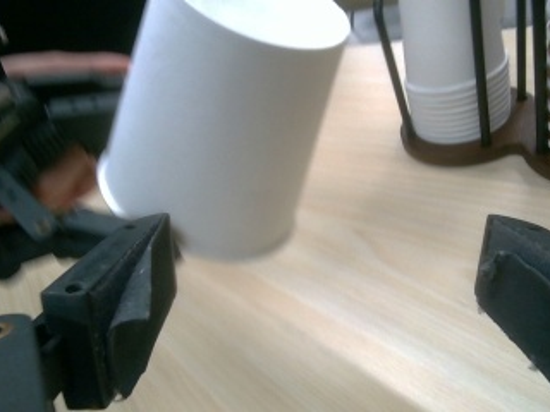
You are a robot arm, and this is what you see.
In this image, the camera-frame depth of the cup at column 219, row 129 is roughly 11.7 cm.
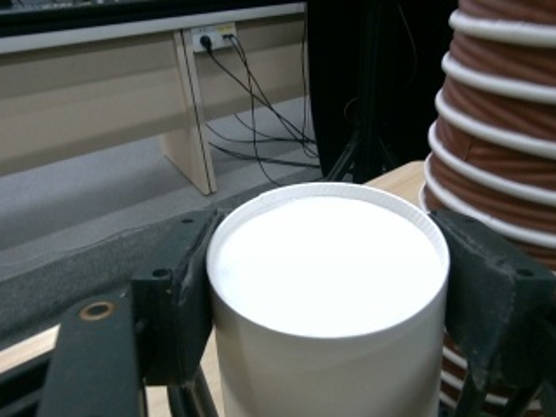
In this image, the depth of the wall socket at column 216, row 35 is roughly 135.0 cm.
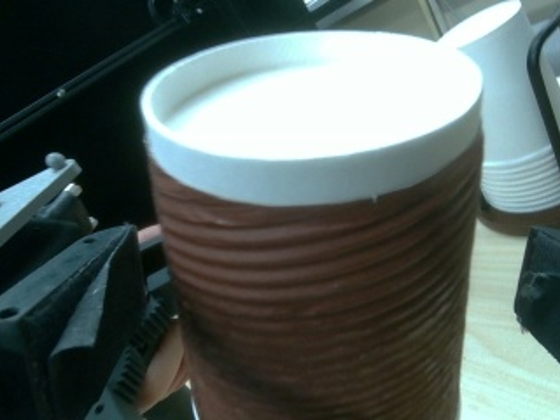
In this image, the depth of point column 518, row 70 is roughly 22.9 cm.
